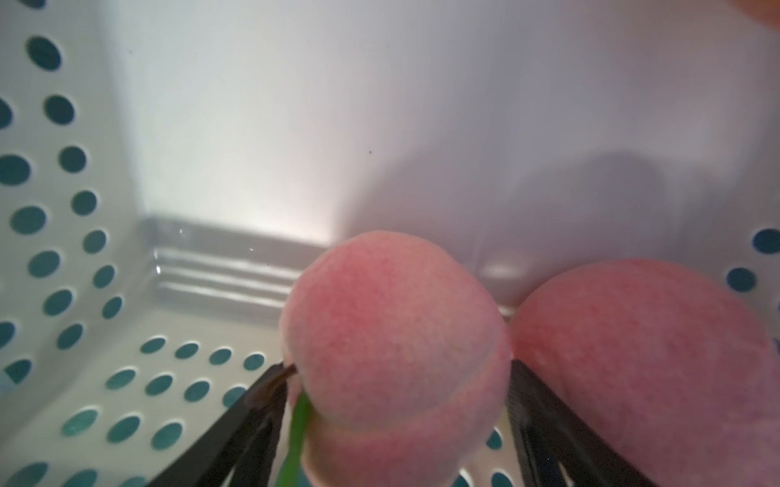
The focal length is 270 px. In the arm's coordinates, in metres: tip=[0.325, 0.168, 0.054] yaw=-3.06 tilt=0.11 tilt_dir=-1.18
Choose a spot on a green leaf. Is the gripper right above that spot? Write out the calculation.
Green leaf: pixel (298, 439)
Spot straight below the gripper: (391, 385)
Offset right in the picture ≈ -0.026 m
Offset up in the picture ≈ -0.002 m
Picture right, in the arm's axes = (cos(yaw), sin(yaw)) = (cos(-3.06), sin(-3.06)) = (-0.997, -0.082)
Picture up, in the arm's axes = (-sin(yaw), cos(yaw)) = (0.082, -0.997)
Move = offset right × picture right + offset up × picture up = -0.026 × (-0.997, -0.082) + (-0.002) × (0.082, -0.997) = (0.026, 0.004) m
New position = tip + move = (0.325, 0.168) + (0.026, 0.004) = (0.351, 0.172) m
Distance to move = √(0.026² + 0.004²) = 0.026 m
Lined up (within 0.02 m)? 0.026 ≥ 0.02, so no
